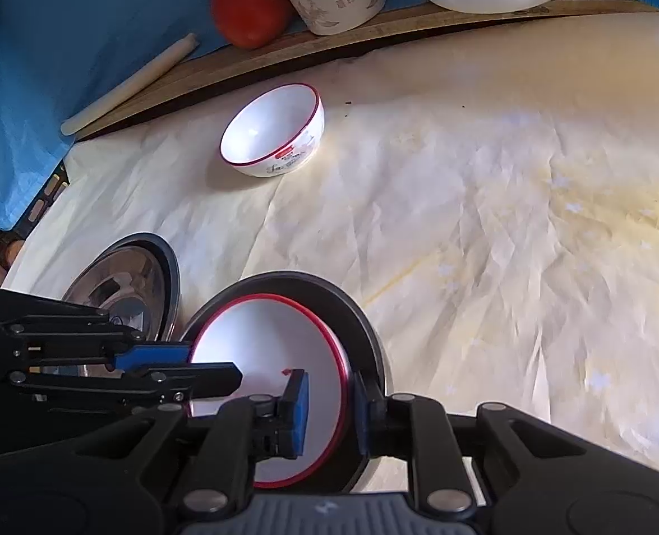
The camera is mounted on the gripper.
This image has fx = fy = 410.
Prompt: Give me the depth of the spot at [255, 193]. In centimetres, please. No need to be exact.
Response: 32 cm

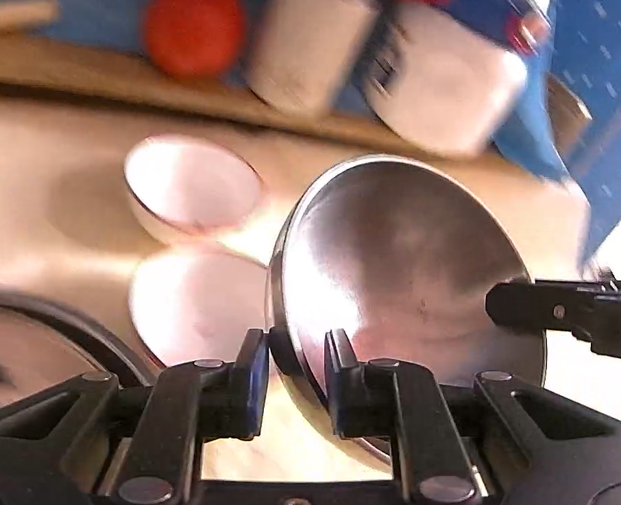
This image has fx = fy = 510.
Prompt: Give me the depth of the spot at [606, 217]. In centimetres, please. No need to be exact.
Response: 57 cm

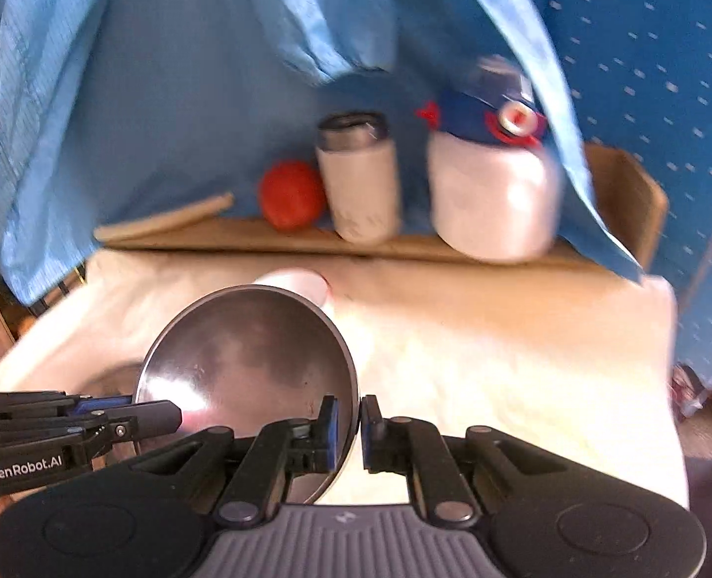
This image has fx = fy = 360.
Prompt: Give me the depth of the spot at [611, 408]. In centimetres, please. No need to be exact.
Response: 23 cm

